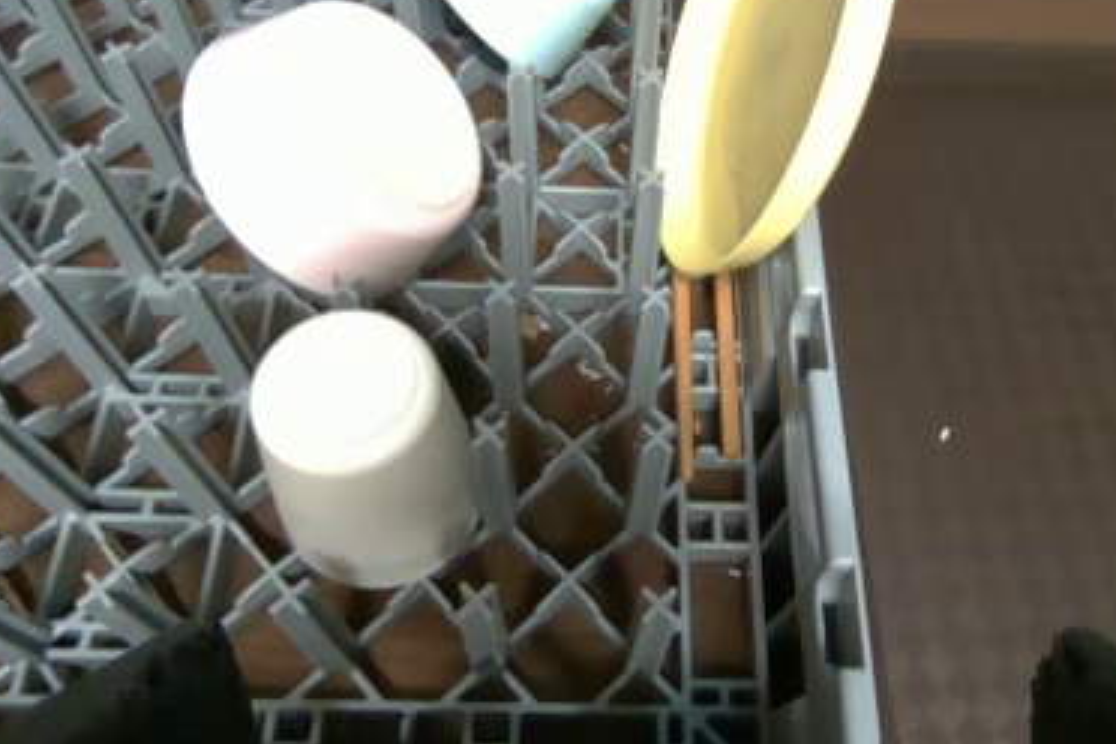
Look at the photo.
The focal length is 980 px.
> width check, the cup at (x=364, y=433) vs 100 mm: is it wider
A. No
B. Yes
A
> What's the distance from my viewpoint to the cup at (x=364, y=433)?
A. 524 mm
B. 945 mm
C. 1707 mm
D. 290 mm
D
